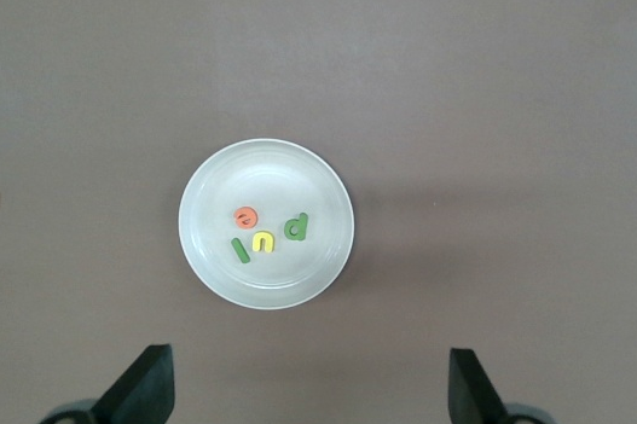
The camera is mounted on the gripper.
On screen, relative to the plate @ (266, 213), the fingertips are lower.
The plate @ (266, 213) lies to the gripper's left.
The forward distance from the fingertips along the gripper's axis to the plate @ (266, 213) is 38 centimetres.
